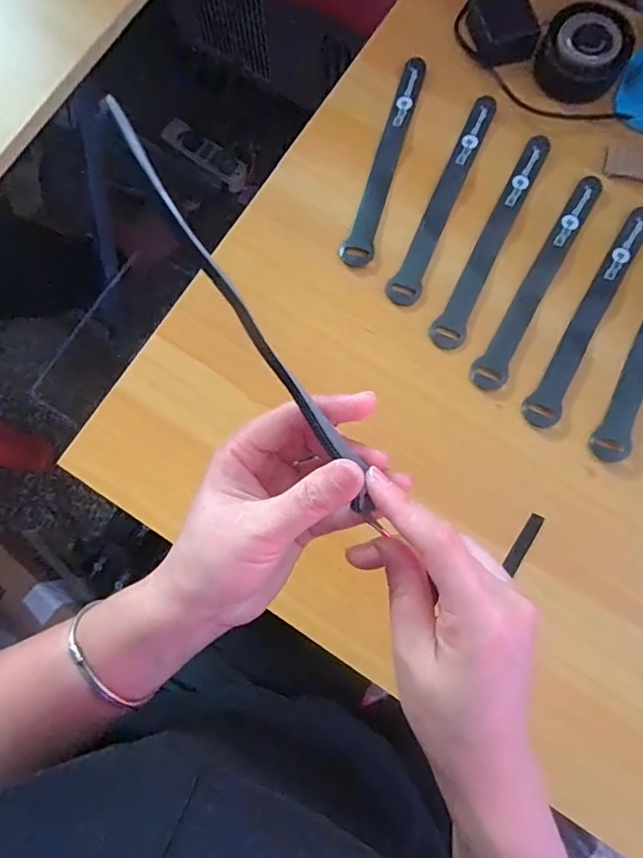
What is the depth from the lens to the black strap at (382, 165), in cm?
42.1
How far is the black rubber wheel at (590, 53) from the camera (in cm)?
42.5
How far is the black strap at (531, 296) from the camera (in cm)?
39.4
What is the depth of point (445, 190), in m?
0.409
